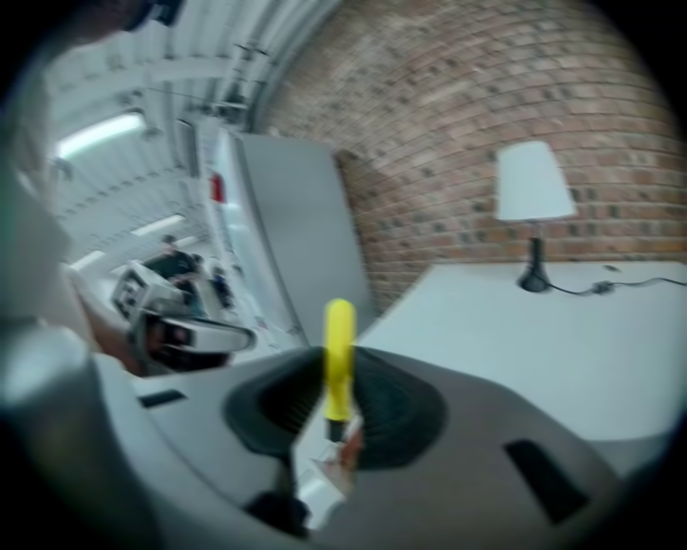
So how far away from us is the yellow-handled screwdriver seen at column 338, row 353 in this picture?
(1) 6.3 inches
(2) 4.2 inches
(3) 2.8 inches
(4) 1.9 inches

2

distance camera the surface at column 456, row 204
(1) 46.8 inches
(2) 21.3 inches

2

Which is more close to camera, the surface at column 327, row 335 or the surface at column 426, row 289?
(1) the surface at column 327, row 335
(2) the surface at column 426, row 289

1

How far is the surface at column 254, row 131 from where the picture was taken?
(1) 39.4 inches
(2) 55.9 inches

2

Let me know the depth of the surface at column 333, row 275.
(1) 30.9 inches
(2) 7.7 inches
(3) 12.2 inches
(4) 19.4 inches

1

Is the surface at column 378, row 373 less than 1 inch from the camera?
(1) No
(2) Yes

1

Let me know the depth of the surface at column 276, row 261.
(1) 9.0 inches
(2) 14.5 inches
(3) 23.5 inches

3

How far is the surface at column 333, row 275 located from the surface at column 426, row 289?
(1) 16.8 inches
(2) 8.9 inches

1

